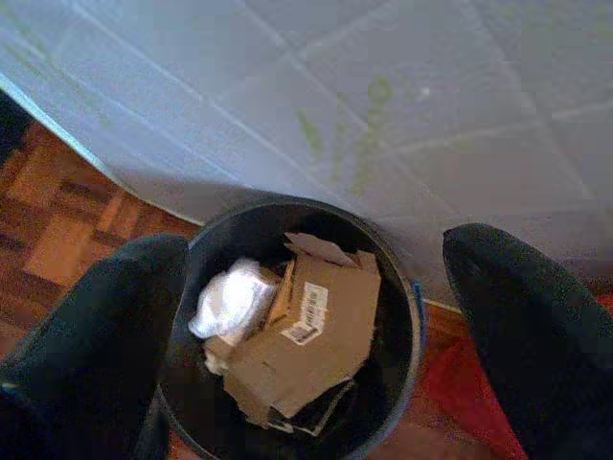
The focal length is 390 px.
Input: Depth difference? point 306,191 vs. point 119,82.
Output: 123 mm
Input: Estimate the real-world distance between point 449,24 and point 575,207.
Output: 210 mm
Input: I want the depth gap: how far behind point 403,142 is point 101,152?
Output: 287 mm
